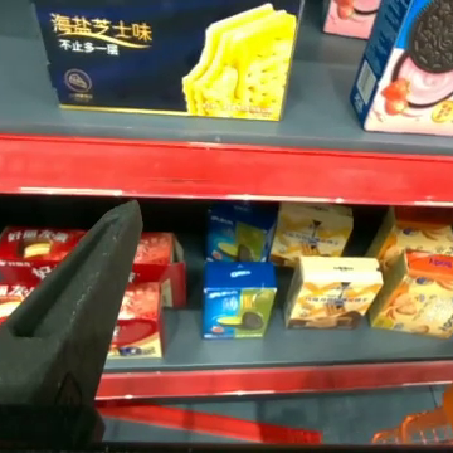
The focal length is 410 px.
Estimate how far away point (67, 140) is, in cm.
24.9
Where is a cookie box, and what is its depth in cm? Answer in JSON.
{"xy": [442, 62], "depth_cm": 26.8}
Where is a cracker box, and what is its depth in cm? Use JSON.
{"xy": [165, 57], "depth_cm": 24.6}
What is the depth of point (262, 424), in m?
0.887
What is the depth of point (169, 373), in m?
0.554
